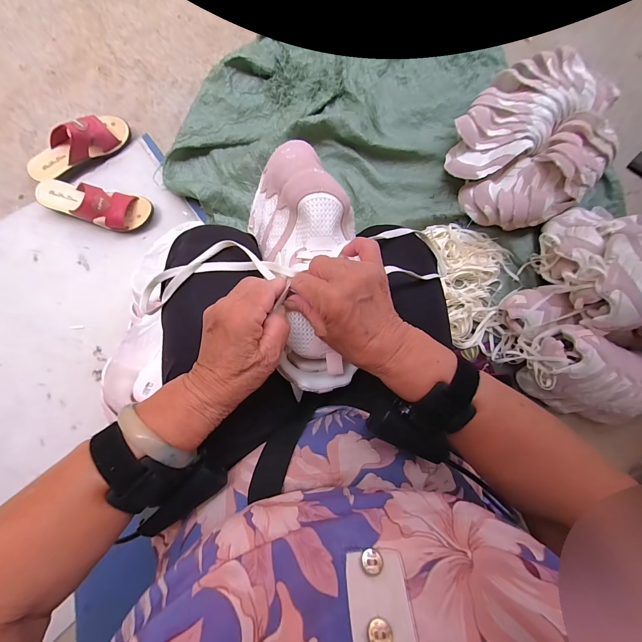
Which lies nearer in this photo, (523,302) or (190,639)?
(190,639)

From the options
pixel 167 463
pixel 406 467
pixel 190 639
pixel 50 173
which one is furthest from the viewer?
pixel 50 173

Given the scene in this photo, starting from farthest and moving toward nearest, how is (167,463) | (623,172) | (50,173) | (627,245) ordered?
(623,172) → (50,173) → (627,245) → (167,463)

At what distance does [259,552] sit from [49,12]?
1184 mm

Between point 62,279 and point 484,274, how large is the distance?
100.7 cm

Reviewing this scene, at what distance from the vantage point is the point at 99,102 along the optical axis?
0.729m

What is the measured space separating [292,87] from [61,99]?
1.767 ft

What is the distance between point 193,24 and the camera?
76.6 centimetres

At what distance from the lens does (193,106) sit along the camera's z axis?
0.750m

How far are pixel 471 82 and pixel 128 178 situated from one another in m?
0.925

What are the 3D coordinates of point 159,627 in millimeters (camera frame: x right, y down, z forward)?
(-80, 152, 154)

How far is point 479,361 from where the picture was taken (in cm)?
77.8

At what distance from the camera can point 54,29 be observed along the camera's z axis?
0.729 meters

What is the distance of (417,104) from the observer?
0.815m

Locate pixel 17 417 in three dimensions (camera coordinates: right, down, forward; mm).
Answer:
(-665, 211, 680)

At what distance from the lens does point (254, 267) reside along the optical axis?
1.001ft

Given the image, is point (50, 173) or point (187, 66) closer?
point (50, 173)

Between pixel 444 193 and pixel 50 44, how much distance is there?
1011 millimetres

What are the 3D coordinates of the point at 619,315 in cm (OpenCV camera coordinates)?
(56.1, -0.9, 58.4)

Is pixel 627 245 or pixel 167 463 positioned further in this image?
pixel 627 245

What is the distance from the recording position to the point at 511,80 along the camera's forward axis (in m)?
0.769

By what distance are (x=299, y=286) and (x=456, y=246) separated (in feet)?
2.153

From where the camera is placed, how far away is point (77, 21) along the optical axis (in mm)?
735
